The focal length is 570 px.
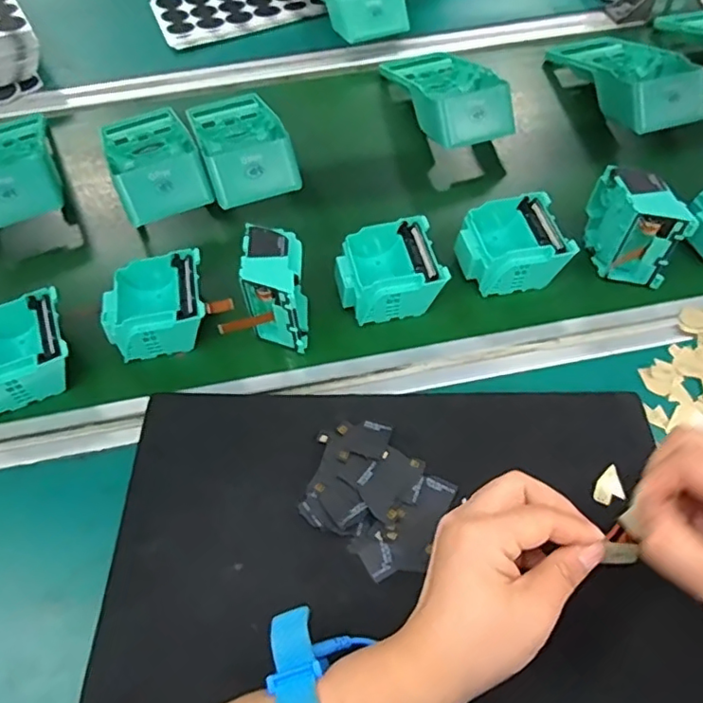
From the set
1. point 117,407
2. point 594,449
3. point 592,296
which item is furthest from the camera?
point 592,296

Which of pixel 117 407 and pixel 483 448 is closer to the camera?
pixel 483 448

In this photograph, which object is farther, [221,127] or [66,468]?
[221,127]

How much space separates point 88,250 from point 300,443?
12.18 inches

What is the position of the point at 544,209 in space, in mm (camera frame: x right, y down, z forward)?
(162, -119, 481)

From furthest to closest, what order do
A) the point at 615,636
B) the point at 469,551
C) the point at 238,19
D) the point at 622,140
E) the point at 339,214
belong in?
the point at 238,19 → the point at 622,140 → the point at 339,214 → the point at 615,636 → the point at 469,551

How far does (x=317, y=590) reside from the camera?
0.331 m

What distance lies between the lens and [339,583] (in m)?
0.333

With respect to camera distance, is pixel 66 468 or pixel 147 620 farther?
pixel 66 468

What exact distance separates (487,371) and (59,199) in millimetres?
421

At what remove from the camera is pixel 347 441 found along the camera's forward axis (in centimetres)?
38.2

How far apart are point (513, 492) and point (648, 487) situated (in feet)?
0.214

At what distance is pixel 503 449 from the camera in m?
0.376

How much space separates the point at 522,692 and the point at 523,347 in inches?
9.15

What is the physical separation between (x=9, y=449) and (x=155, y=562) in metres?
0.152

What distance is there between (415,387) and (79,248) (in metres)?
0.353

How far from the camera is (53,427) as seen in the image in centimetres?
41.4

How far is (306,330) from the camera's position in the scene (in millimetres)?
454

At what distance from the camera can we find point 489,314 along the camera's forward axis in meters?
0.464

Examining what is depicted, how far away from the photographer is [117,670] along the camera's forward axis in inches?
12.37

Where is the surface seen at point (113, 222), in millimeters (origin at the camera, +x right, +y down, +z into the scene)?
(-232, -126, 556)

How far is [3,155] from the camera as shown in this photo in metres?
0.575

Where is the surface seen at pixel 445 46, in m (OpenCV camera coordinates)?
(0.113, -0.366, 0.686)
